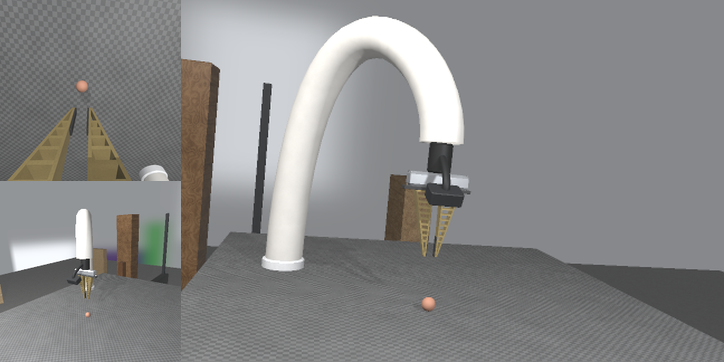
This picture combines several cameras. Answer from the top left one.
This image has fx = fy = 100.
How much further away from here is point (28, 49) than point (85, 2)?
=> about 1.0 in
Distance, point (28, 49) to the ball at (81, 86)?
=> about 4.9 in
Distance of the ball at (81, 86) from camera < 3 in? Write 1 for yes and 0 for no.
=> 0
what depth is point (2, 15) at
=> about 6.6 in
I wonder if point (161, 125) is further away from the camera than point (137, 58). Write 1 for yes and 0 for no.
=> 1
Estimate depth: point (172, 32).
=> about 7.1 in
Can you tell if point (123, 64) is more than 20 in away from the camera? Write 1 for yes and 0 for no.
=> 0
